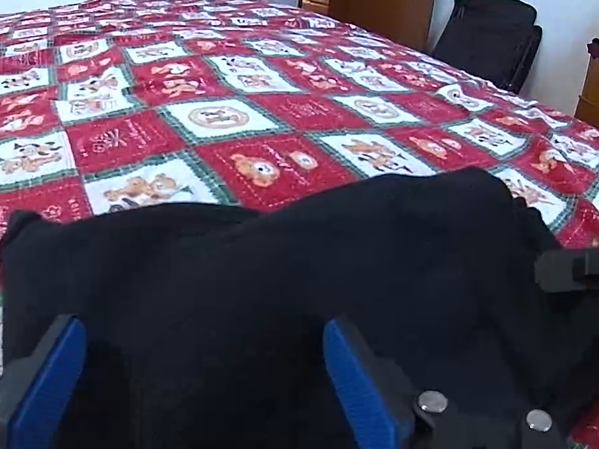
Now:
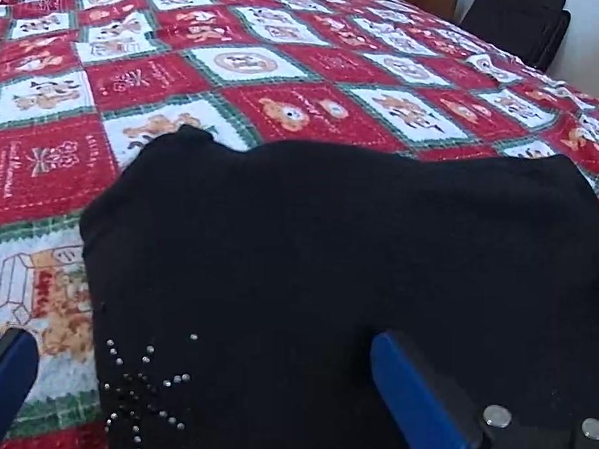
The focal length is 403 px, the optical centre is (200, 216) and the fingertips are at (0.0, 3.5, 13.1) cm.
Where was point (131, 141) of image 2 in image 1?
[111, 204]
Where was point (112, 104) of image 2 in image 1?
[92, 166]
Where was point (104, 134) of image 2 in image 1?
[85, 198]
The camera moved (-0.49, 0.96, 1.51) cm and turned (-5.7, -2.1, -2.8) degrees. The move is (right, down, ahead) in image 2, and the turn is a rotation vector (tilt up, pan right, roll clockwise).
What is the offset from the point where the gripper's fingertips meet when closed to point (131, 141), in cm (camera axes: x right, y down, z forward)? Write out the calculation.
Match in image 1: (111, 204)
Lens distortion: too large to triangulate
Depth by eye ≈ 23.0 cm
Right of the camera = (x − centre x) × depth ÷ focal length = (131 − 200) × 23.0 ÷ 403 = -3.9 cm
Down from the camera = (y − centre y) × depth ÷ focal length = (141 − 216) × 23.0 ÷ 403 = -4.3 cm
Offset = (right, down, depth) − fingertips = (-3.9, -4.3, 23.0) − (0.0, 3.5, 13.1) = (-3.9, -7.8, 9.9) cm
Between the fingers? no
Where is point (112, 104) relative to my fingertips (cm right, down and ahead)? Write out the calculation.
Match in image 1: (92, 166)
Lens distortion: too large to triangulate
Depth by eye ≈ 27.0 cm
Right of the camera ≈ -6.2 cm
Down from the camera ≈ -7.8 cm
Offset = (right, down, depth) − fingertips = (-6.2, -7.8, 27.0) − (0.0, 3.5, 13.1) = (-6.2, -11.3, 13.9) cm
Between the fingers? no
